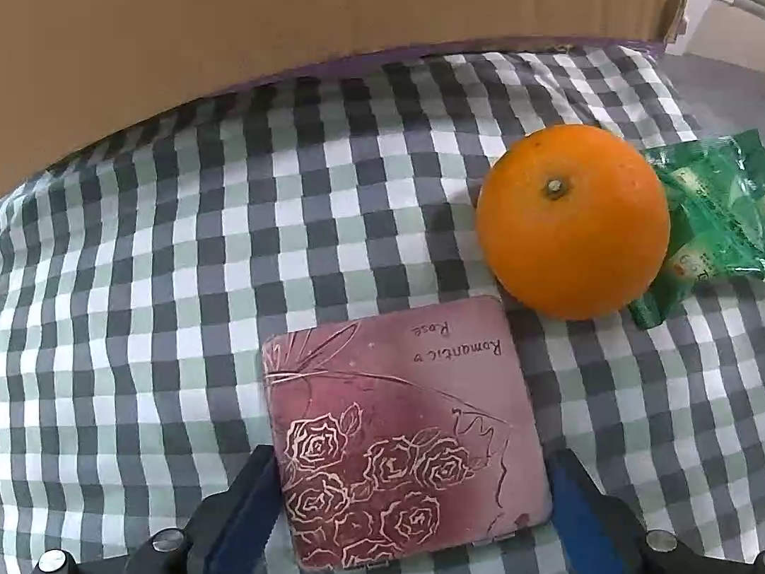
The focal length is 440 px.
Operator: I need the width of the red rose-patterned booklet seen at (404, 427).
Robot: Roughly 8.0 centimetres.
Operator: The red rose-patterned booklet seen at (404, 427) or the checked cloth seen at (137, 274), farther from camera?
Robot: The checked cloth.
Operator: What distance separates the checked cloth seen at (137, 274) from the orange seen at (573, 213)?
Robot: Roughly 17.7 centimetres.
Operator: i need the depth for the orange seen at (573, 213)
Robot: Roughly 12.1 centimetres.
